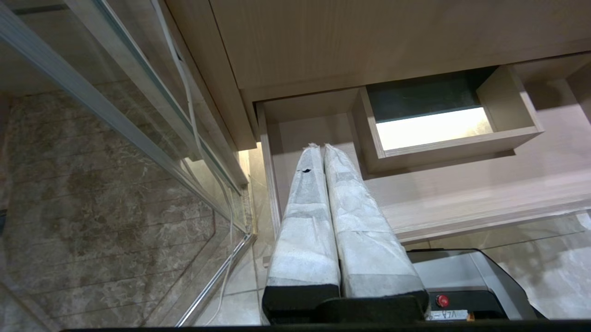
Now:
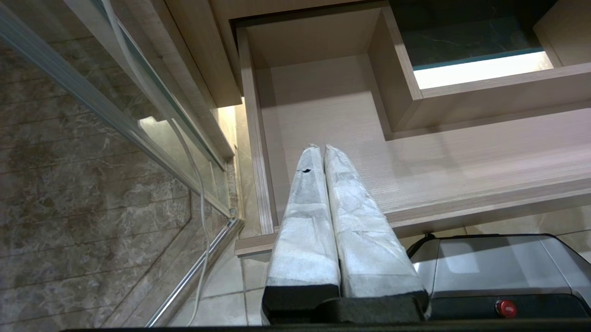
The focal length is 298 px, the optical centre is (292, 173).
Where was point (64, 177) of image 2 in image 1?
[112, 199]
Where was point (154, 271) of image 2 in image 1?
[187, 274]
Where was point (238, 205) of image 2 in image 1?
[252, 223]
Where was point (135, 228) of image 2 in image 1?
[171, 240]
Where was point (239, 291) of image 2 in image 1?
[253, 289]
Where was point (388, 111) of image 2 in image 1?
[365, 158]
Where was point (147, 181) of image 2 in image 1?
[179, 203]
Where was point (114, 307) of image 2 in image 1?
[158, 301]
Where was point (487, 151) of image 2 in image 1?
[436, 188]
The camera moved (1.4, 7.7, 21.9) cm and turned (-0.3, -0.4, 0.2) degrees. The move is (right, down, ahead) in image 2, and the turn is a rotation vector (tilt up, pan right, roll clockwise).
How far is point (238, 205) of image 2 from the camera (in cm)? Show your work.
Match in image 1: (252, 223)
Lens distortion: small
Without the rotation = (252, 223) rotated by (0.3, 0.4, -0.2) degrees = (254, 221)
Disparity in x = 254 - 238 = 16 px
Pixels from centre = 254 - 292 = -38 px
Depth = (focal length * move right - pixels from centre * move ahead) / disparity = (298 * 1.4 - (-38) * 21.9) / 16 = (417.2 - (-832.2)) / 16 = 1249.4 / 16 = 78.1 cm
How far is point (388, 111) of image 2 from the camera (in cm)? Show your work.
Match in image 1: (365, 158)
Lens distortion: small
Without the rotation = (365, 158) rotated by (0.3, 0.4, -0.2) degrees = (367, 156)
Disparity in y = 156 - 111 = 45 px
Pixels from centre = 156 - 173 = -17 px
Depth = (focal length * move down - pixels from centre * move ahead) / disparity = (298 * 7.7 - (-17) * 21.9) / 45 = (2294.6 - (-372.3)) / 45 = 2666.9 / 45 = 59.3 cm
